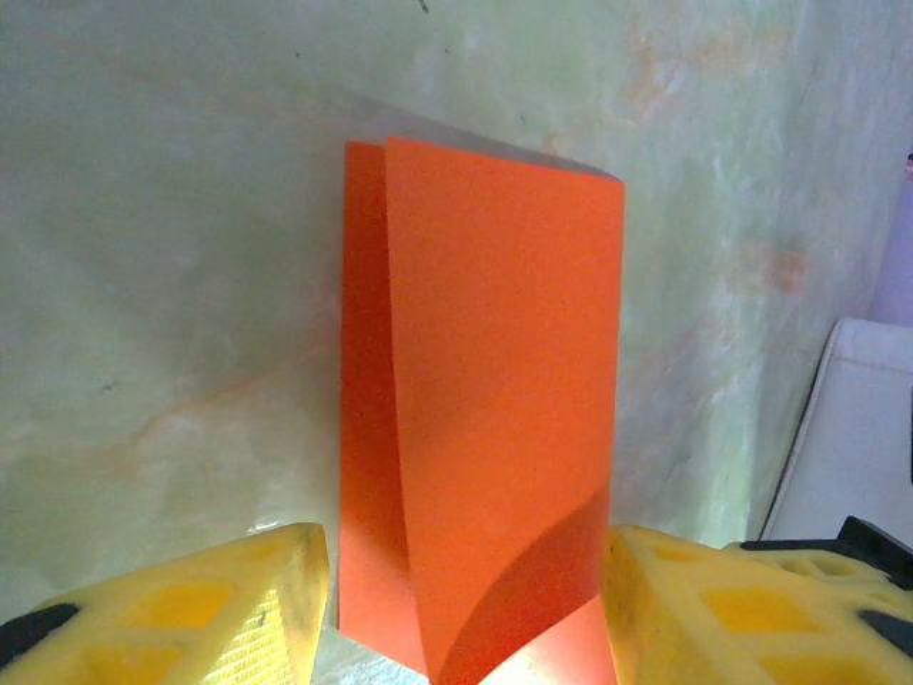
- The folded paper near (x=500, y=357) — how much sideways and how much up or down to line up? Roughly is fine. Say it as you would aloud.
- Seven millimetres to the right, twelve millimetres up.
- What's the along-axis gap between the gripper tips and the folded paper near (x=500, y=357)? Roughly is fine. Say it as you would aloud.
- Thirty-two millimetres.
